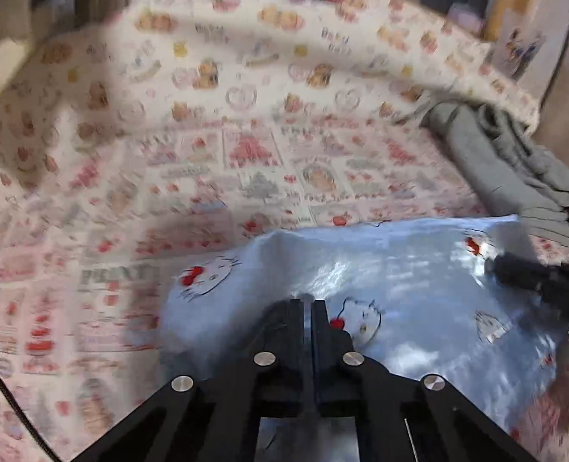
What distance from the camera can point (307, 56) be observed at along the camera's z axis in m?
0.241

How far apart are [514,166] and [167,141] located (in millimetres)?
437

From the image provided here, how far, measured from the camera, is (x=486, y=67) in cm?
26.8

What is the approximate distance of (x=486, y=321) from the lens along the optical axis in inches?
4.66

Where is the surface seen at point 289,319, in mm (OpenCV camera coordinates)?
(2, 36, 102)

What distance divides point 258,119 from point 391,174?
16.3cm

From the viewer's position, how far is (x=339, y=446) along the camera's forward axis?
0.078 metres

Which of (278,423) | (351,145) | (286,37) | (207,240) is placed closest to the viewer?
(278,423)

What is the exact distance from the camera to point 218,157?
9.21 inches

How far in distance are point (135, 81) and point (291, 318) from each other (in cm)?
28.2

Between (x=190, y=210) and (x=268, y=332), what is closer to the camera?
(x=268, y=332)

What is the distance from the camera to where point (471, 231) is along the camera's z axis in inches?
6.17

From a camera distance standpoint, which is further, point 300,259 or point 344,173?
point 344,173

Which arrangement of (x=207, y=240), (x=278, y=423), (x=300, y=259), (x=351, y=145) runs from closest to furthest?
(x=278, y=423) < (x=300, y=259) < (x=207, y=240) < (x=351, y=145)

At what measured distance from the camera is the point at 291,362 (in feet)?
0.254

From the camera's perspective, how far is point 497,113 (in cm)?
28.4

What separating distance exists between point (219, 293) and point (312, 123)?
0.249 m

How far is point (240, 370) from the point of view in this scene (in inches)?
2.82

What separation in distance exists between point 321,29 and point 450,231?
23.3 centimetres

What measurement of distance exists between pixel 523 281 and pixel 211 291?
0.653 ft

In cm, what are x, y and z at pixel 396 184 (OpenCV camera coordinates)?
(10.8, -4.6, 23.7)

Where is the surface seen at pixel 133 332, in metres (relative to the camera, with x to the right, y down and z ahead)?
(-0.086, 0.056, 0.122)

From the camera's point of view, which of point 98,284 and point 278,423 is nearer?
point 278,423
